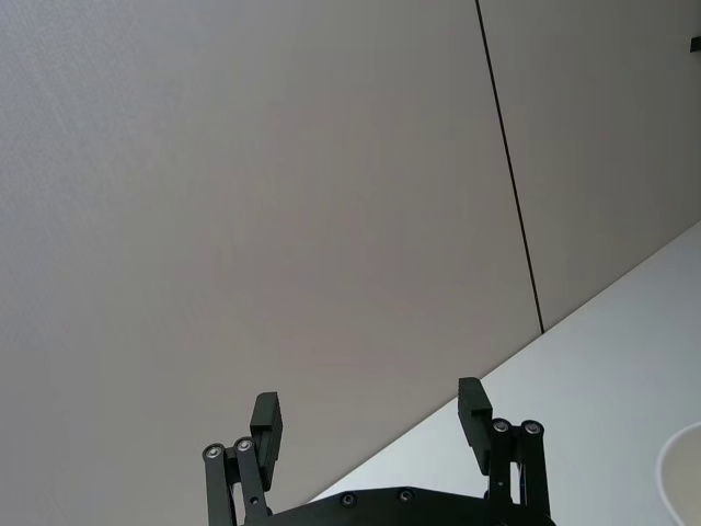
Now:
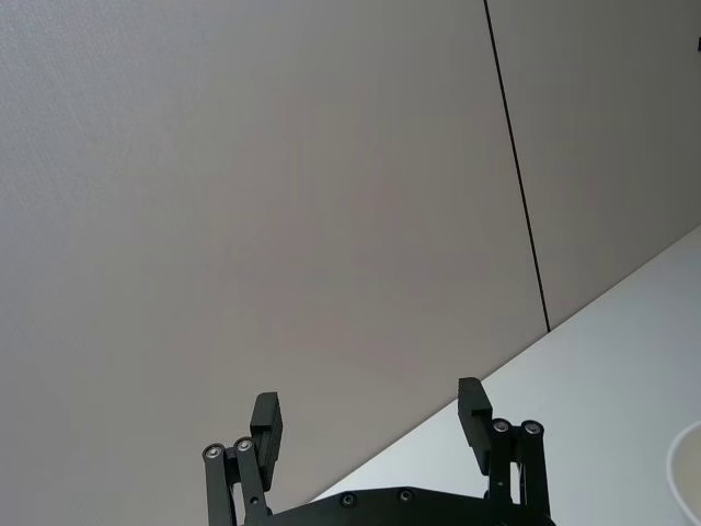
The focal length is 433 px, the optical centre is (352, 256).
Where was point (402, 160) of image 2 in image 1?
[394, 161]
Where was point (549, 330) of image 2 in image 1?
[543, 331]
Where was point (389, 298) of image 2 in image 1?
[382, 300]
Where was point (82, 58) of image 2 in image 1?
[67, 60]
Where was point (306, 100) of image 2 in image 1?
[295, 101]
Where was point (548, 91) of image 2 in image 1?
[539, 91]
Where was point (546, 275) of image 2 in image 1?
[540, 275]
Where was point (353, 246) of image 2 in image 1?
[345, 247]
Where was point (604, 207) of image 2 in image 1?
[597, 207]
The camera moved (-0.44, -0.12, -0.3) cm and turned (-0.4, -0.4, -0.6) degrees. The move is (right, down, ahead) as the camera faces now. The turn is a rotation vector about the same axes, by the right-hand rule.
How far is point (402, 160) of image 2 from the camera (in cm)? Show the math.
Same point in image 1: (394, 161)
Lens distortion: small
Without the rotation = (394, 161) rotated by (0.4, 0.4, 0.6) degrees = (398, 158)
Disparity in x = 398 − 402 = -4 px, too small to triangulate
Depth ≈ 38.3 cm
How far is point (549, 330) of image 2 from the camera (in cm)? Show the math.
Same point in image 1: (543, 331)
Lens distortion: small
Without the rotation = (543, 331) rotated by (0.4, 0.4, 0.6) degrees = (546, 330)
Disparity in x = 546 − 549 = -3 px, too small to triangulate
Depth ≈ 52.5 cm
